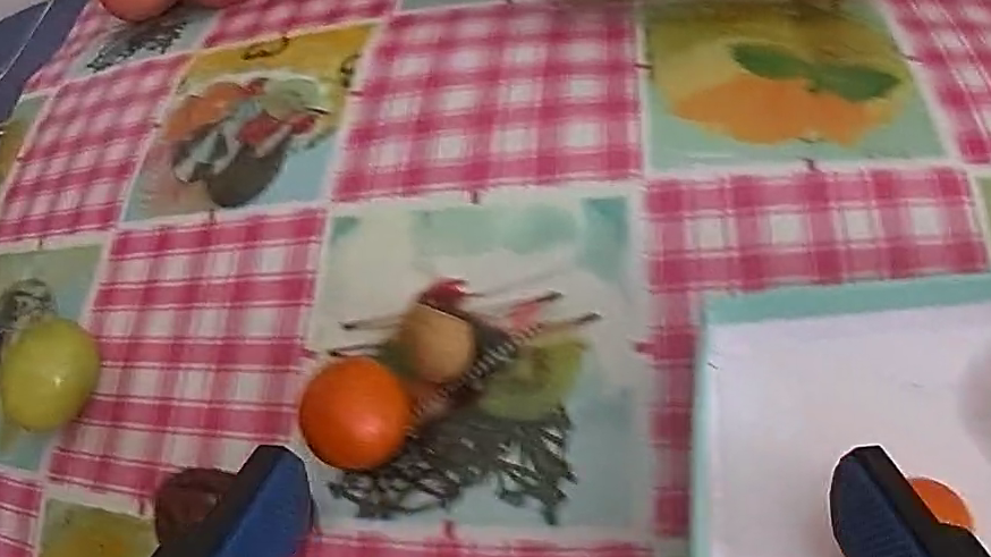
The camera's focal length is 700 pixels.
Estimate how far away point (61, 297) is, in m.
0.268
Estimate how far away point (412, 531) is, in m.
0.199
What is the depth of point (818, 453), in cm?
19.0
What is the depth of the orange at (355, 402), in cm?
21.1
